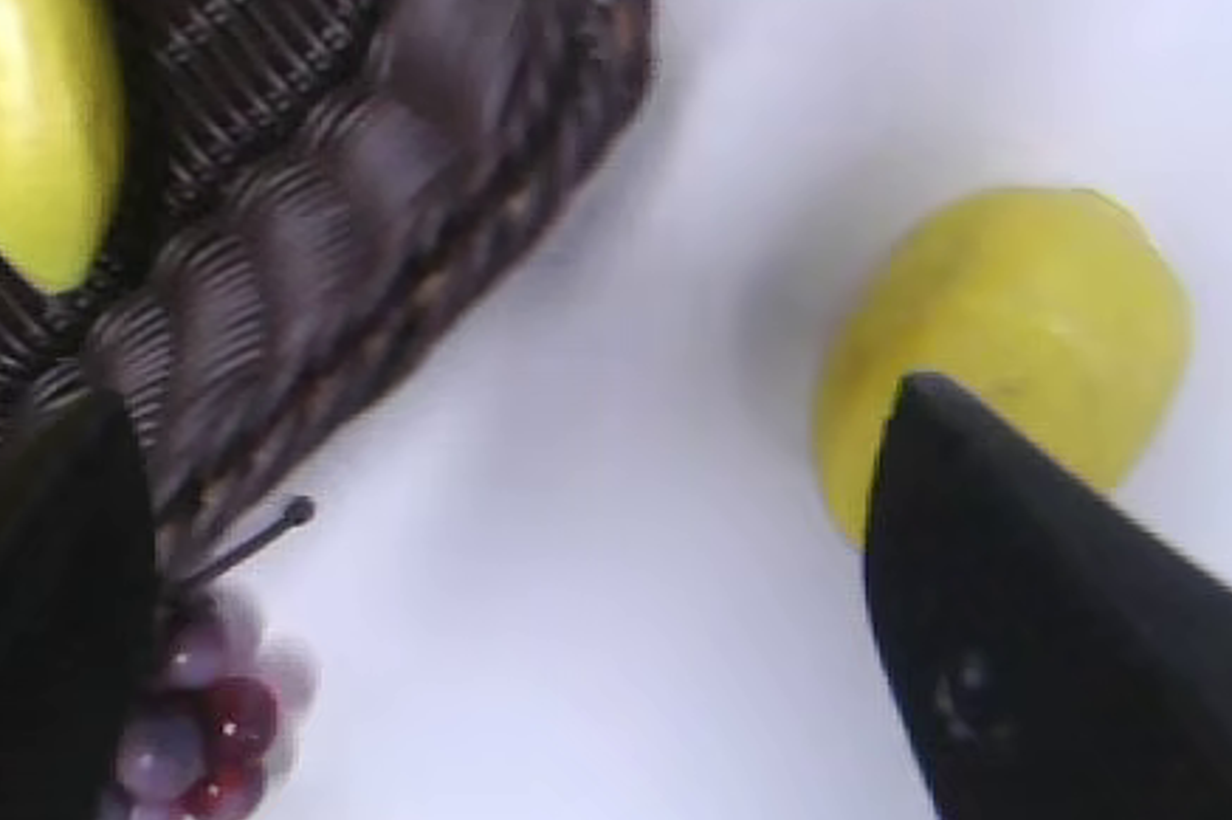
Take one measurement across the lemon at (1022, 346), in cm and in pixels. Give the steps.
Actual size ≈ 7.3 cm
Opposite edges: (819, 389), (1194, 310)
Size in pixels = √((1194 − 819)² + (389 − 310)²) = 383 px
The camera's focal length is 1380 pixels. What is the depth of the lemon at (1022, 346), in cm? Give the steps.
Depth = focal length × actual size / size in pixels = 1380 × 7.3 / 383 = 26.3 cm
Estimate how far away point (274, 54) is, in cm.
27.0
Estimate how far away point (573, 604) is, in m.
0.314
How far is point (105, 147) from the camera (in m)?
0.256
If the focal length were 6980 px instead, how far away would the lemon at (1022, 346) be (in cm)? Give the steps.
Depth = focal length × actual size / size in pixels = 6980 × 7.3 / 383 = 133.0 cm
